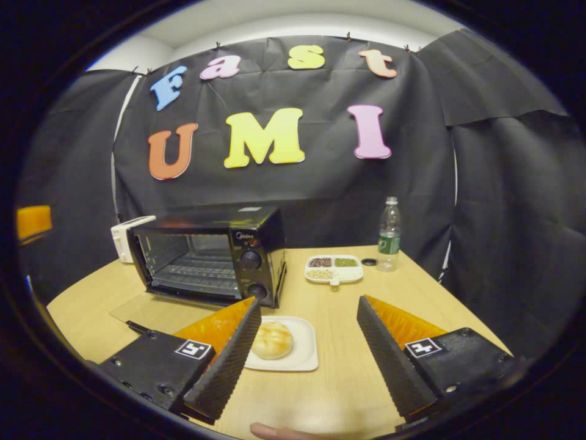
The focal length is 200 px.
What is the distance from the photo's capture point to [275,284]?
1.175 feet

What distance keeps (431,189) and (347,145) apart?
44.1 cm

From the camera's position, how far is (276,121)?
2.413 ft

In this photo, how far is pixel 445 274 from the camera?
0.703 meters

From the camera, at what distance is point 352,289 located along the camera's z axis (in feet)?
1.304

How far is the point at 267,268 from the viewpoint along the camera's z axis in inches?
12.98

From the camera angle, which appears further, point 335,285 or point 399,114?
point 399,114

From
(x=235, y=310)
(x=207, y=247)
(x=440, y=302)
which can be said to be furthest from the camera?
(x=207, y=247)

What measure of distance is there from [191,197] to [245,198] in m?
0.265

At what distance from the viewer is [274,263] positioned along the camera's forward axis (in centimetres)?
37.6

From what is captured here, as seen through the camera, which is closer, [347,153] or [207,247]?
[207,247]

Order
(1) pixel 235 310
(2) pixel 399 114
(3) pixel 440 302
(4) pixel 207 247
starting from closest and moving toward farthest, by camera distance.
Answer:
(1) pixel 235 310 → (3) pixel 440 302 → (4) pixel 207 247 → (2) pixel 399 114

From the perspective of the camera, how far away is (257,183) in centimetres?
78.2

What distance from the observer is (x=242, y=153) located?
2.525ft

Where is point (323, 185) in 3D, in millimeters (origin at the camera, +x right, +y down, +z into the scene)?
(118, -155, 756)

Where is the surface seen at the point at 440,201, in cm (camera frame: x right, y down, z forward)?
(66.6, -10.1, 70.0)

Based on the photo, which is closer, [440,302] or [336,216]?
[440,302]

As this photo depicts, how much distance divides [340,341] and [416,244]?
708 mm

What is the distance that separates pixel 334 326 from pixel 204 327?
26.8 centimetres

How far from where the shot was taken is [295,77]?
68.1 centimetres

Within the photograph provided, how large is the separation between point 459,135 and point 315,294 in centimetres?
93.4

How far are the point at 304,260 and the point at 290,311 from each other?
9.74 inches

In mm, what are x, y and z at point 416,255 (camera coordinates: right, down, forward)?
(570, 187, 762)
